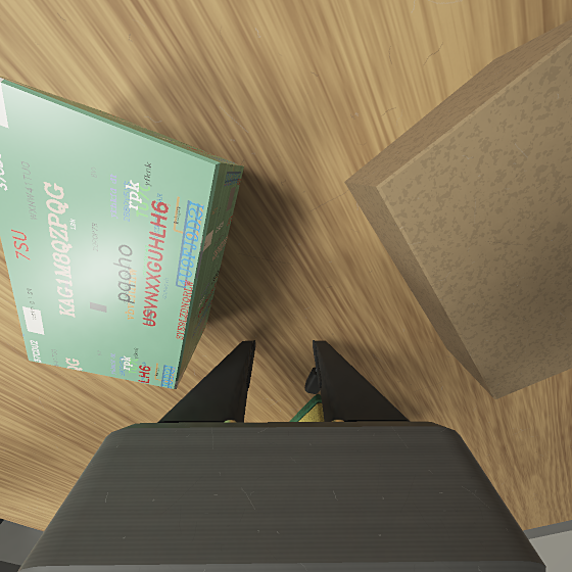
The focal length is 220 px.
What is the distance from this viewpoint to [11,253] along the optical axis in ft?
0.206

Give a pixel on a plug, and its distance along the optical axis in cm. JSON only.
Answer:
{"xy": [312, 382], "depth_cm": 14.4}

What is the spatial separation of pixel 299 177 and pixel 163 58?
61 mm

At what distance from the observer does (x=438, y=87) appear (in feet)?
0.270

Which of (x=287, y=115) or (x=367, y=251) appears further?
(x=367, y=251)

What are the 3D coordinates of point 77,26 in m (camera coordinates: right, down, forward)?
(-0.069, -0.085, 0.073)

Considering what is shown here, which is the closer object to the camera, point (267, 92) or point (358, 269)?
point (267, 92)

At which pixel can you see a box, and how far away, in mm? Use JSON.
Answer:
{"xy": [108, 236], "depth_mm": 61}

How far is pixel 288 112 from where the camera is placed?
0.085 meters

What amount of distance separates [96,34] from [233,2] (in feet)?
0.154

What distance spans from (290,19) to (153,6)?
0.044 m

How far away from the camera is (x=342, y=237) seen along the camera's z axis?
0.353 feet

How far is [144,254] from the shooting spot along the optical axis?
64mm

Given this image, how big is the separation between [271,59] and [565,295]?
13.7 cm

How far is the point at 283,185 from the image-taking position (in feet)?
0.315

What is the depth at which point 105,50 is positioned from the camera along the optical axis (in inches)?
2.97

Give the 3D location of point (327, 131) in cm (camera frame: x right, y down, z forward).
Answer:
(1.6, -6.1, 8.8)

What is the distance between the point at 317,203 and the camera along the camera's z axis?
100 mm
